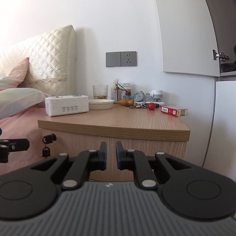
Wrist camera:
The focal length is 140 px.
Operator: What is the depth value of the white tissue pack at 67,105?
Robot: 40.6 cm
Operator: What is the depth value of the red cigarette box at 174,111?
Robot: 39.7 cm
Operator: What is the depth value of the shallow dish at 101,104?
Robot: 50.9 cm
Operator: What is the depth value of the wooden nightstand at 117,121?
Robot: 33.8 cm
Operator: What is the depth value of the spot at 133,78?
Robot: 71.6 cm
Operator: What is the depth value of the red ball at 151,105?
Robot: 50.3 cm
